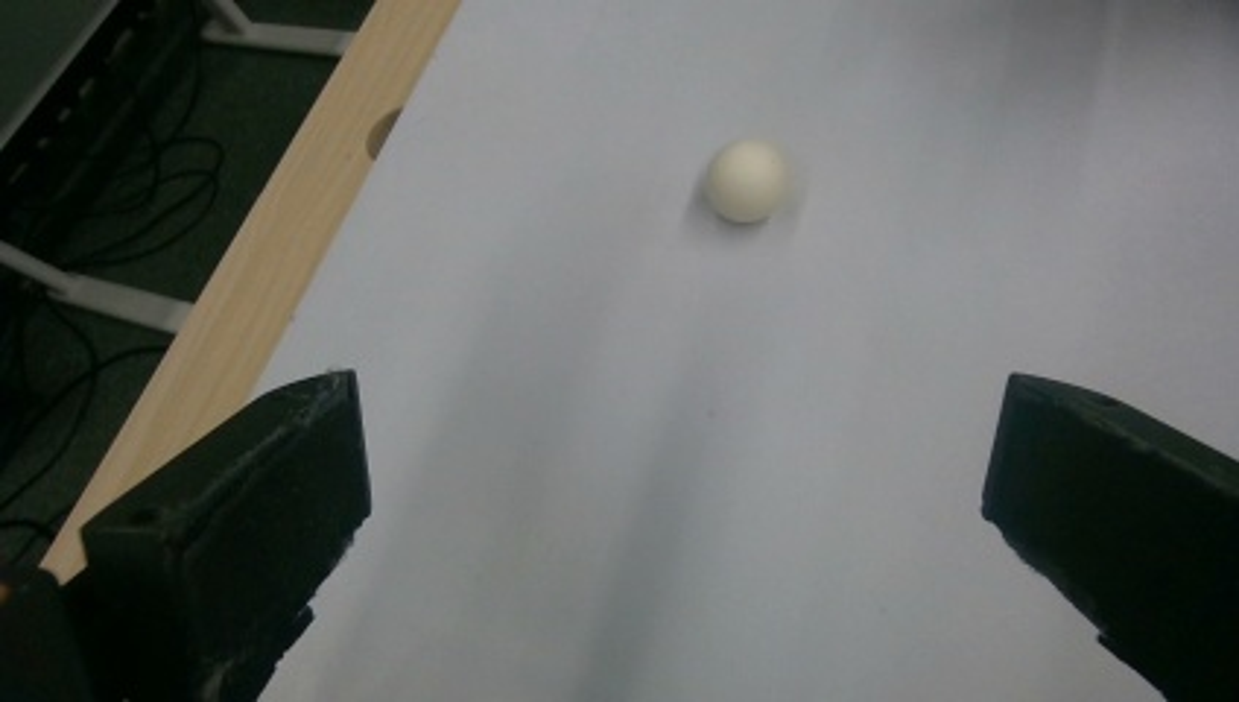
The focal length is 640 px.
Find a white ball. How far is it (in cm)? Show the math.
Position in the image: (746, 176)
Edge pixels: (717, 212), (779, 150)
Apparent size = √((779 − 717)² + (212 − 150)²) = 88 px
True size ≈ 4.1 cm
Distance from the camera = focal length × true size ÷ apparent size = 640 × 4.1 ÷ 88 = 29.8 cm
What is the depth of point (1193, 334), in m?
0.27
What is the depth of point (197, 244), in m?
1.38
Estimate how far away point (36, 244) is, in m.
1.49
